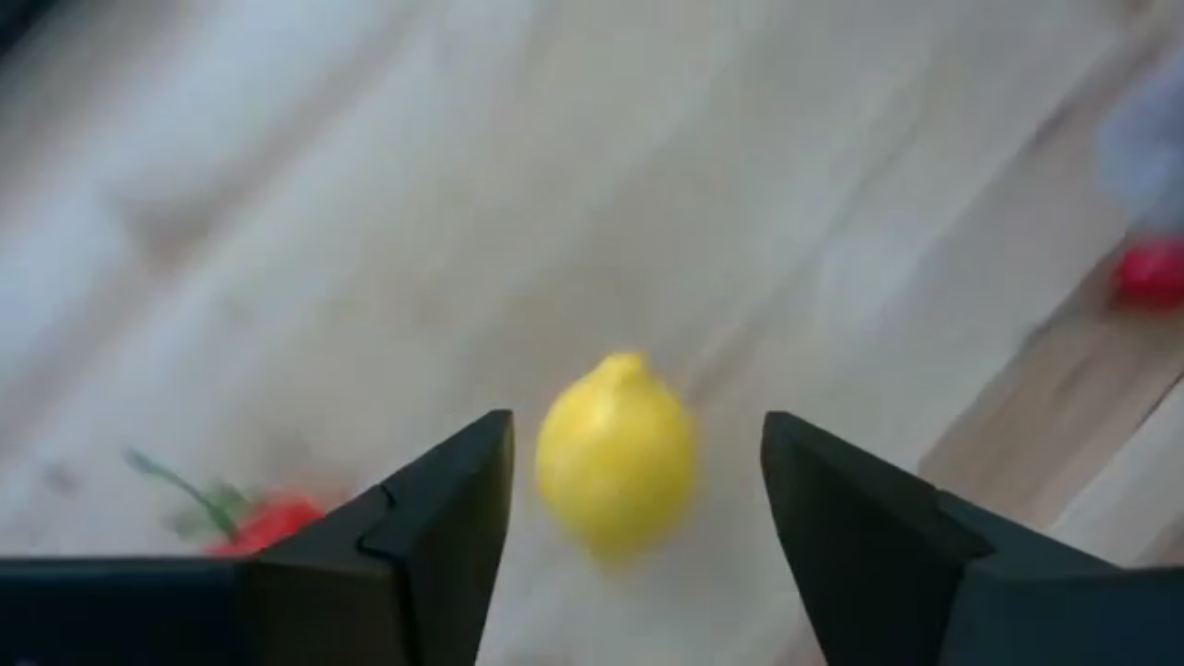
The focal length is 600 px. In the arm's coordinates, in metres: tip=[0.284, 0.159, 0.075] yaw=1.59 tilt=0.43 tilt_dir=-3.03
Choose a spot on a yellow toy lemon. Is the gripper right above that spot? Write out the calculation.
Yellow toy lemon: at (615, 459)
Where the gripper would land: (644, 428)
Offset right in the picture ≈ -0.007 m
Offset up in the picture ≈ -0.008 m
Picture right, in the arm's axes = (cos(yaw), sin(yaw)) = (cos(1.59), sin(1.59)) = (-0.019, 1.000)
Picture up, in the arm's axes = (-sin(yaw), cos(yaw)) = (-1.000, -0.019)
Move = offset right × picture right + offset up × picture up = -0.007 × (-0.019, 1.000) + (-0.008) × (-1.000, -0.019) = (0.008, -0.007) m
Target = tip + move = (0.284, 0.159) + (0.008, -0.007) = (0.292, 0.152) m
Distance to move = √(0.008² + (-0.007)²) = 0.011 m
Lined up (within 0.02 m)? 0.011 < 0.02, so yes
